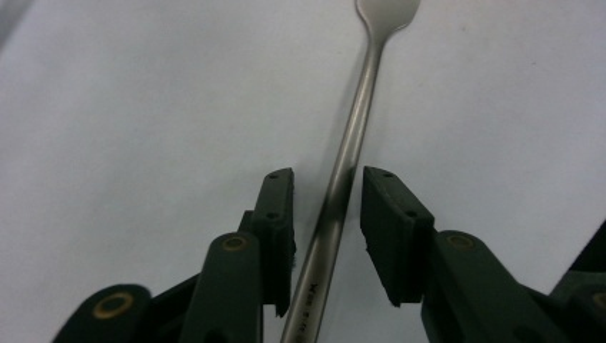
Roughly how far is the point at [226, 106] from the point at [519, 79] in the actual scene, in centimetres? Return JSON.
=> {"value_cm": 11.0}
Distance of the point at [260, 39] from the lens, in centimetres? Return JSON.
=> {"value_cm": 11.2}
Based on this photo, what's the distance between the point at [360, 145] and the point at [136, 113], in centimetres? Return JSON.
=> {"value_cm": 8.2}
how far is the point at [86, 95] from the point at [260, 39] in real life
I need it in centimetres. Return JSON.
=> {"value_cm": 6.6}
Estimate depth: the point at [226, 106]. I need it in centimetres. Return JSON.
=> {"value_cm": 11.3}
From the camera, how far is the point at [360, 145], in centimetres? Return JSON.
=> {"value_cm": 11.5}
